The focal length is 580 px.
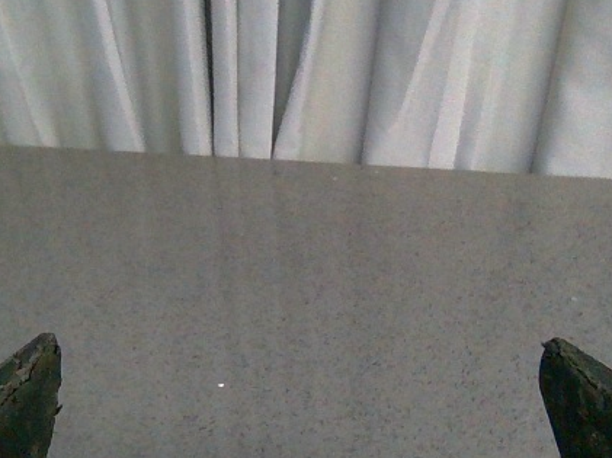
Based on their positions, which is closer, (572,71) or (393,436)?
(393,436)

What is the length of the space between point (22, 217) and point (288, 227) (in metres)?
0.271

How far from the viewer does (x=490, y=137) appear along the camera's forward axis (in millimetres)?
656

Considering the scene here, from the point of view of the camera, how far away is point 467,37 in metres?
0.571

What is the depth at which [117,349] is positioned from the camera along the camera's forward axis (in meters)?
0.414

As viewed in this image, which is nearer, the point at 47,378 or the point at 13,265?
the point at 47,378

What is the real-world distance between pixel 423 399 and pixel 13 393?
34.2 cm

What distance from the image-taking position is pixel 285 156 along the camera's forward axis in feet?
2.241

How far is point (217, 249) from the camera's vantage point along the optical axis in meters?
0.525

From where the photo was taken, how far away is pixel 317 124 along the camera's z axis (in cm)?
66.4

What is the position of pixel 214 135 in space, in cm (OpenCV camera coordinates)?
(-10.9, -11.1, 68.1)

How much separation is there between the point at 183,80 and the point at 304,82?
0.135 meters

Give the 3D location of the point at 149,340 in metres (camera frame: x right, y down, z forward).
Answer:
(-0.117, 0.084, 0.424)

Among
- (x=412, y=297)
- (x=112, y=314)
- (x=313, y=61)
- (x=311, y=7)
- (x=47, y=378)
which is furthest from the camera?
(x=313, y=61)

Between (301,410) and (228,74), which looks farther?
(228,74)

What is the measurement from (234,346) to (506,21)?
0.413m

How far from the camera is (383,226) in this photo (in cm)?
56.4

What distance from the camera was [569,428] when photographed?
0.095 meters

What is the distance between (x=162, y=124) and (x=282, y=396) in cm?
41.9

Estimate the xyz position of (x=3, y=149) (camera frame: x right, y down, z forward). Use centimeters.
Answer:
(-38.3, -10.2, 69.9)

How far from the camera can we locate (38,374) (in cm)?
8.5

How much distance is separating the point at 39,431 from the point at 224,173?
22.57 inches

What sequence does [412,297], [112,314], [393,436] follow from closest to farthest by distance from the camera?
1. [393,436]
2. [112,314]
3. [412,297]
